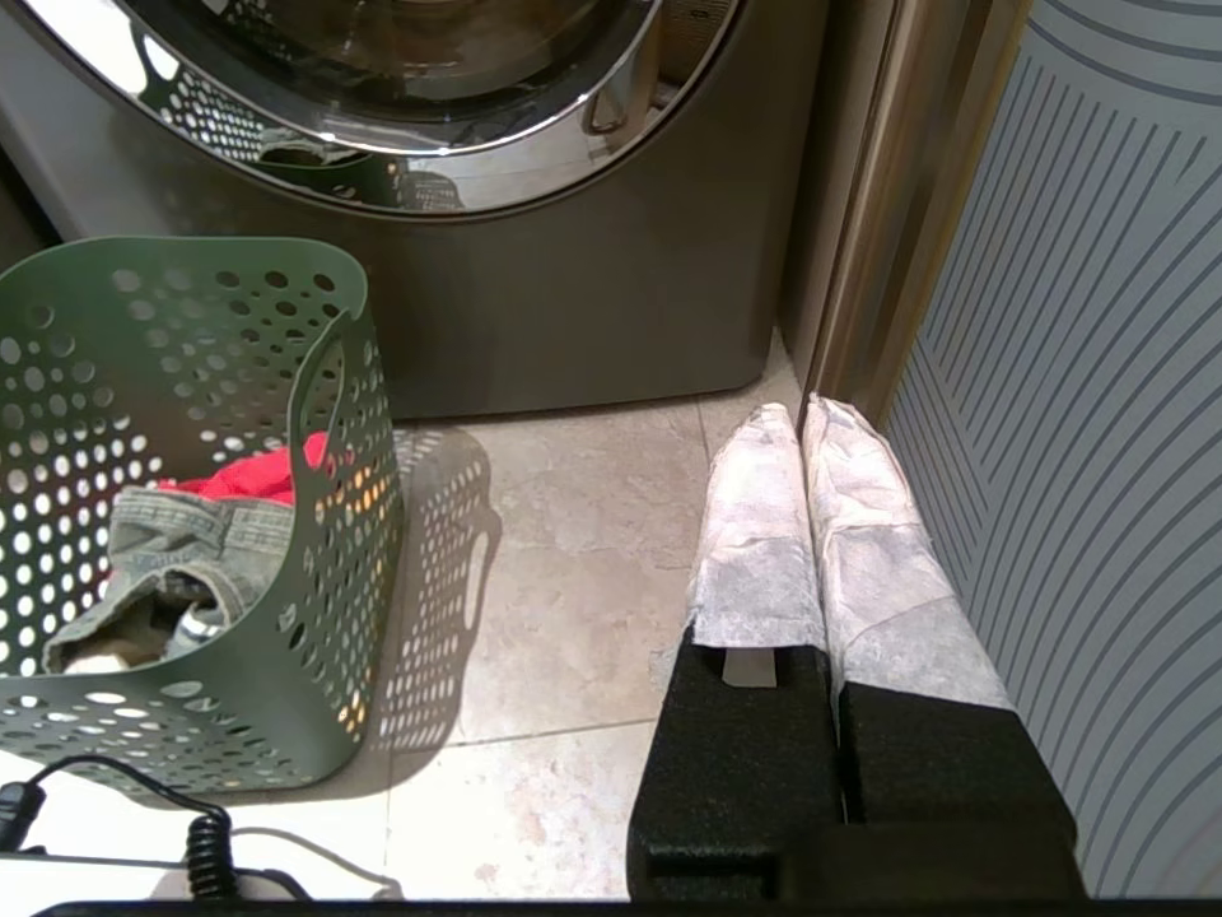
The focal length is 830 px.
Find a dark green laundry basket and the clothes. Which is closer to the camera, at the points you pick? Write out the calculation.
Dark green laundry basket: at (169, 355), depth ≈ 73.2 cm
Clothes: at (187, 547), depth ≈ 63.7 cm
Compare the depths: 63.7 < 73.2
Closer: clothes
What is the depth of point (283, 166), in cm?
67.5
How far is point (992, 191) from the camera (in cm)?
37.9
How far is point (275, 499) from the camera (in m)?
0.74
